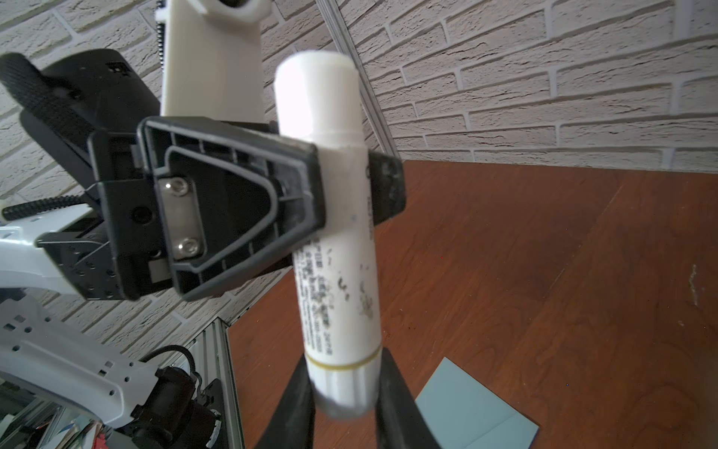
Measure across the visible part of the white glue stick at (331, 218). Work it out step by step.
Real size ~ 9.0 cm
Opposite edges: (313, 51), (353, 417)
Apparent size = sqrt((353 - 313)**2 + (417 - 51)**2) = 368 px
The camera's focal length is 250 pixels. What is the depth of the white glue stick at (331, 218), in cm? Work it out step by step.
Depth = focal length * real size / apparent size = 250 * 9.0 / 368 = 6.1 cm
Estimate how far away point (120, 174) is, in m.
0.100
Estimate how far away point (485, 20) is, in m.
0.453
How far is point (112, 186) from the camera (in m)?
0.093
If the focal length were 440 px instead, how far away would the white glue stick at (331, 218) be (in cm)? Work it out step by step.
Depth = focal length * real size / apparent size = 440 * 9.0 / 368 = 10.8 cm
